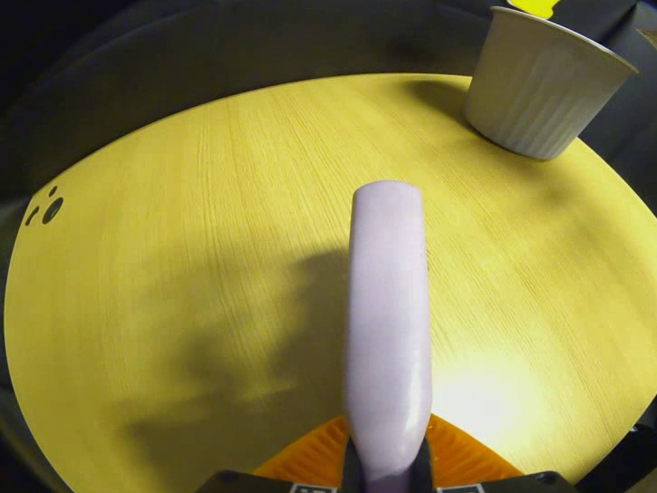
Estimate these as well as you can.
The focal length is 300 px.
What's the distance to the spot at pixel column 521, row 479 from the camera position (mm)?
44 mm.
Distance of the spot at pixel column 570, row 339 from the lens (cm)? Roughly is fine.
15 cm.
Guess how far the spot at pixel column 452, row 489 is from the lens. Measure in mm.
50 mm.
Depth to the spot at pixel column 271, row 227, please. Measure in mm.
214 mm.
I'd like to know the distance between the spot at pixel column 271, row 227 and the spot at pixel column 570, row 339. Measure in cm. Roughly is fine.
25 cm.
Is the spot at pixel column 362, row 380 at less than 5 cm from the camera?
No.
